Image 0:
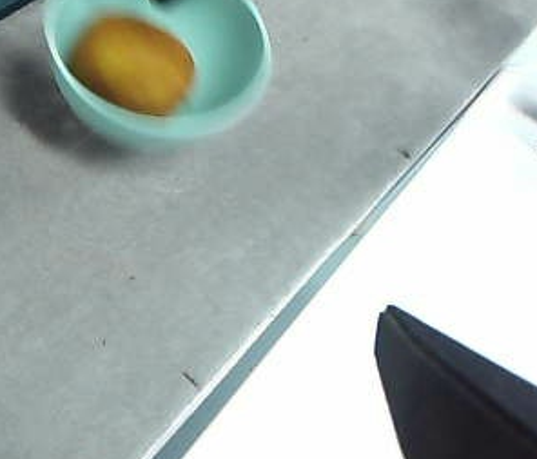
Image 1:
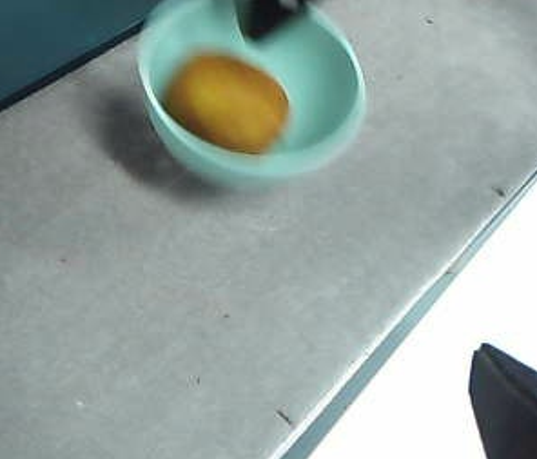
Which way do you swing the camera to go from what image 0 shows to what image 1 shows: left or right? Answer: left
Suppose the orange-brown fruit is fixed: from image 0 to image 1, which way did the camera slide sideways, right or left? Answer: left
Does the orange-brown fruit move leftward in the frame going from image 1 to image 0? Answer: yes
